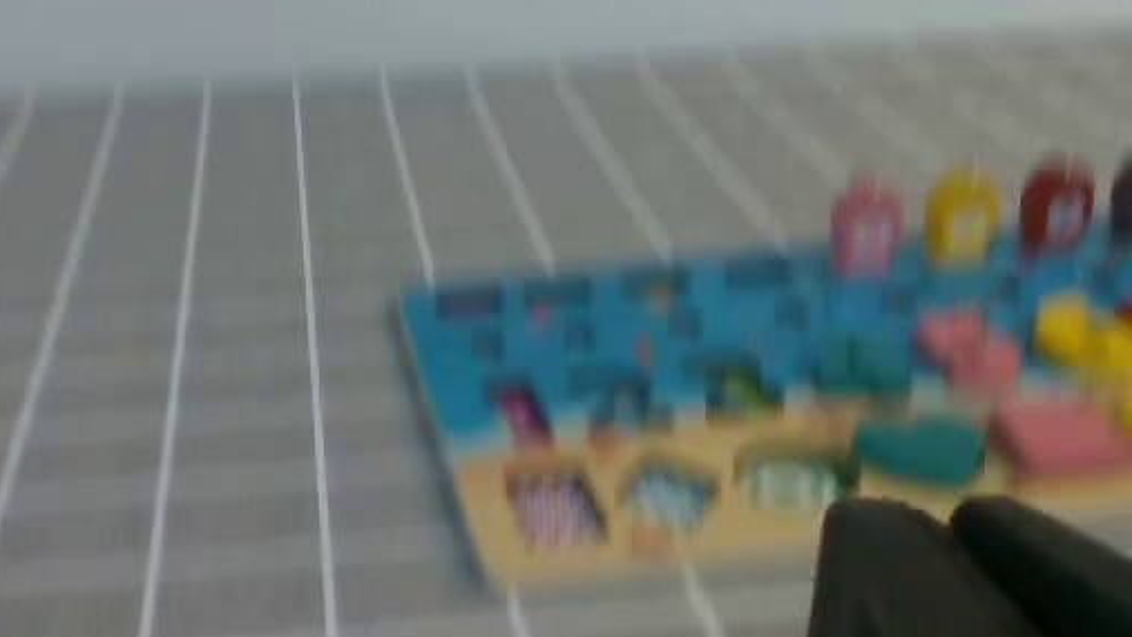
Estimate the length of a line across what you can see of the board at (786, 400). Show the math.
Real size ~ 20.5 cm
Endpoints: (438, 437), (1073, 370)
Size in the image = sqrt((1073 - 438)**2 + (437 - 370)**2) = 639 px
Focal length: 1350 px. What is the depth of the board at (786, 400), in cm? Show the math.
Depth = focal length * real size / size in the image = 1350 * 20.5 / 639 = 43.3 cm
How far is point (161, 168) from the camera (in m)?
0.637
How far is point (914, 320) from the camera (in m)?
0.467
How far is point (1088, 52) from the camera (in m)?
0.740
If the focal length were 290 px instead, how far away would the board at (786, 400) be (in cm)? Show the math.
Depth = focal length * real size / size in the image = 290 * 20.5 / 639 = 9.3 cm
